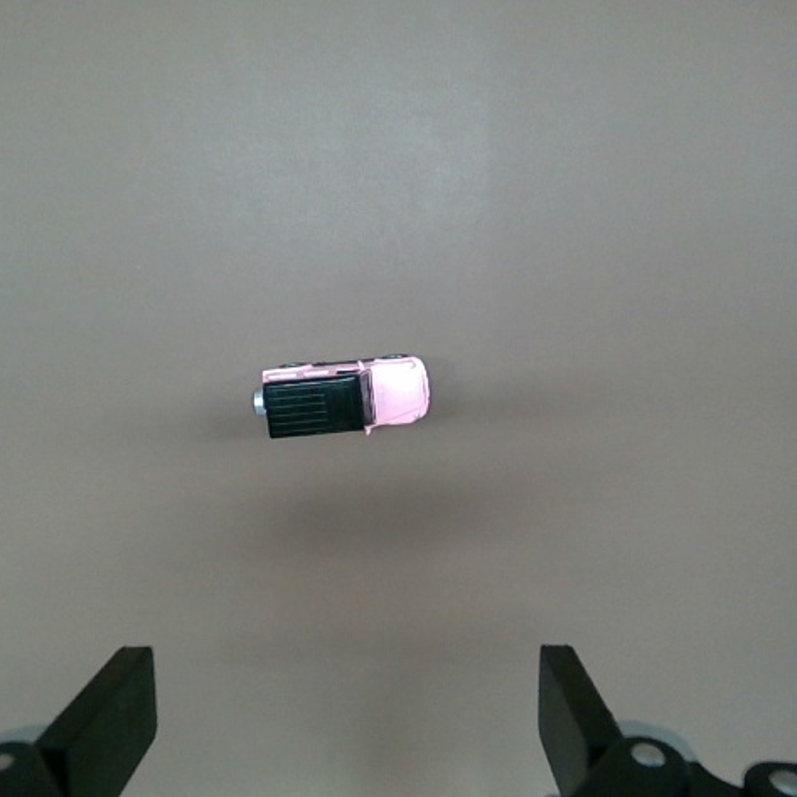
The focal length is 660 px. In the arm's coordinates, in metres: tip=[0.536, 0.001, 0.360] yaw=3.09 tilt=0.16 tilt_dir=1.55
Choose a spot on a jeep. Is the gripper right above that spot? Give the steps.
Jeep: at (346, 396)
Going straight down, the gripper lands at: (372, 388)
Error right in the picture ≈ -0.020 m
Error up in the picture ≈ -0.003 m
Picture right, in the arm's axes = (cos(yaw), sin(yaw)) = (cos(3.09), sin(3.09)) = (-0.999, 0.052)
Picture up, in the arm's axes = (-sin(yaw), cos(yaw)) = (-0.052, -0.999)
Move = error right × picture right + error up × picture up = -0.020 × (-0.999, 0.052) + (-0.003) × (-0.052, -0.999) = (0.020, 0.002) m
Target = tip + move = (0.536, 0.001) + (0.020, 0.002) = (0.556, 0.003) m
Length of the move = √(0.020² + 0.002²) = 0.02010 m
Lined up (within 0.02 m)? 0.02010 ≥ 0.02, so no
